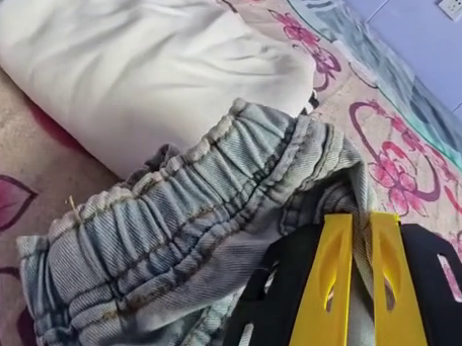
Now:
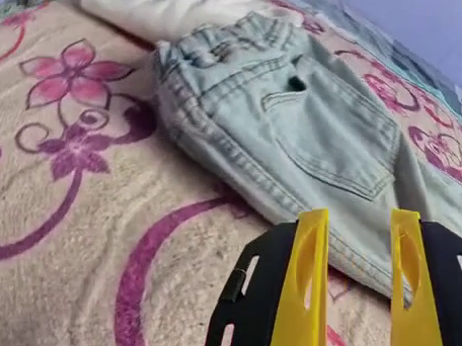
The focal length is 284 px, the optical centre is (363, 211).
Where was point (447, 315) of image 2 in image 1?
on the gripper
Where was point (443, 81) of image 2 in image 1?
[460, 132]
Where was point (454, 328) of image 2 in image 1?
on the gripper
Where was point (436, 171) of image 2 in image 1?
hidden
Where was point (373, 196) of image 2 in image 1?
out of view
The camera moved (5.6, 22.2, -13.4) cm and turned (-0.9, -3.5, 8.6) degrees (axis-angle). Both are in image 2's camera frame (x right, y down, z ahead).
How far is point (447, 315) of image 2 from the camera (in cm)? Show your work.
Same point in image 1: it moves with the camera, so can't triangulate
Depth ~ 7.6 cm
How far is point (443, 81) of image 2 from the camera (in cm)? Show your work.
Same point in image 1: (460, 132)
Lens distortion: too large to triangulate
Depth ~ 137.6 cm
